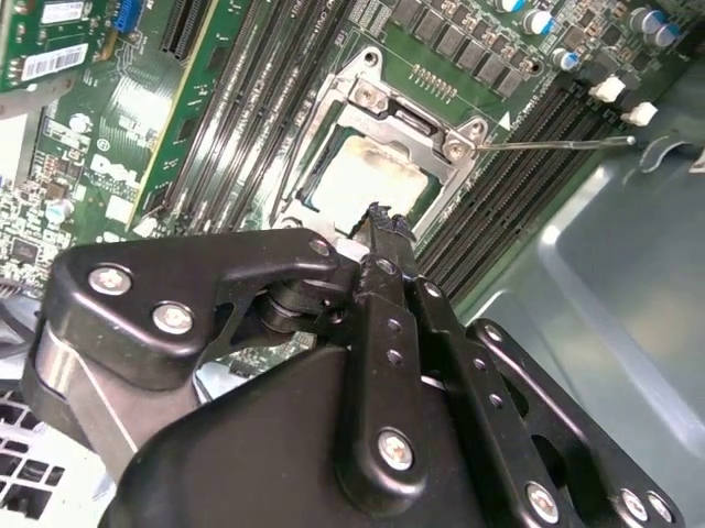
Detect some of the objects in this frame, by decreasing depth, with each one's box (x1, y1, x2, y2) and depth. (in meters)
- green circuit board: [0, 0, 690, 288], 0.190 m
- green computer motherboard: [0, 0, 705, 302], 0.155 m
- green circuit board: [0, 0, 117, 92], 0.115 m

